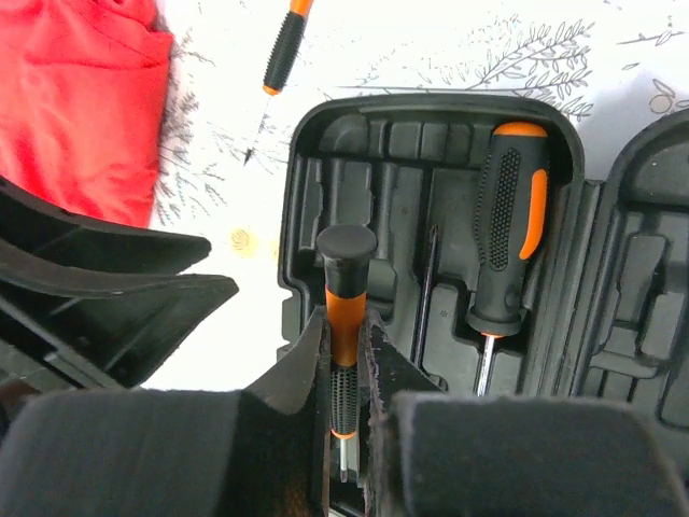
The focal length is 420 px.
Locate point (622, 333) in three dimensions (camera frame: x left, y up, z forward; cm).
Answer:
(-12.0, -3.1, 18.2)

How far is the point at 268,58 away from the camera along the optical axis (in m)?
0.26

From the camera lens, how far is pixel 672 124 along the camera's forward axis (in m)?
0.15

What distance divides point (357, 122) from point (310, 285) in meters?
0.10

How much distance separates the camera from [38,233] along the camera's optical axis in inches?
8.27

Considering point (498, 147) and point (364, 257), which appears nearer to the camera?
point (364, 257)

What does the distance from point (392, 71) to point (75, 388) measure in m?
0.23

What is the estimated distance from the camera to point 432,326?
0.22 m

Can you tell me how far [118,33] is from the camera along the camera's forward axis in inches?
10.42

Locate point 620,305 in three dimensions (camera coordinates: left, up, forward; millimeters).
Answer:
(-119, -18, 183)

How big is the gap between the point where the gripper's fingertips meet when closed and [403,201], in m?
0.08

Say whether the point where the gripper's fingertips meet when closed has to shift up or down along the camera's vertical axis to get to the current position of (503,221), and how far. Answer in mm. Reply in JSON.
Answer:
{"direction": "up", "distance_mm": 37}

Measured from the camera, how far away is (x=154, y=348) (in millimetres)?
226

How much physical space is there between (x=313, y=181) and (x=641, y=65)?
0.16 meters

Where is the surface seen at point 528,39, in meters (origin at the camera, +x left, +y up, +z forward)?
(-0.083, 0.103, 0.192)

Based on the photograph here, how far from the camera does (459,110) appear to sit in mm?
186

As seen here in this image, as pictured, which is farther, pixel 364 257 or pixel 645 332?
pixel 645 332

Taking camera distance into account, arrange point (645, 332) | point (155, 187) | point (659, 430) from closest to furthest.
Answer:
point (645, 332)
point (659, 430)
point (155, 187)

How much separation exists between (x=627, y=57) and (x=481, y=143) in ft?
0.22

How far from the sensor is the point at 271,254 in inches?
11.38

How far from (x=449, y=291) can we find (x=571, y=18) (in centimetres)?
13.4

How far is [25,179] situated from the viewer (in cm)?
35.0

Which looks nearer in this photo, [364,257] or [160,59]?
[364,257]

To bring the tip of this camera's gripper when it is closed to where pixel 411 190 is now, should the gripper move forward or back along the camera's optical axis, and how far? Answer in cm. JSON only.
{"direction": "forward", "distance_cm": 6.0}

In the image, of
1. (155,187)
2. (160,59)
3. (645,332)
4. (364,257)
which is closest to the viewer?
(364,257)

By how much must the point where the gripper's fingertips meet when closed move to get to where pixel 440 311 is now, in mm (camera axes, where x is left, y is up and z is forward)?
(-48, -6, 66)

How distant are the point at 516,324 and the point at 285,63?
191mm
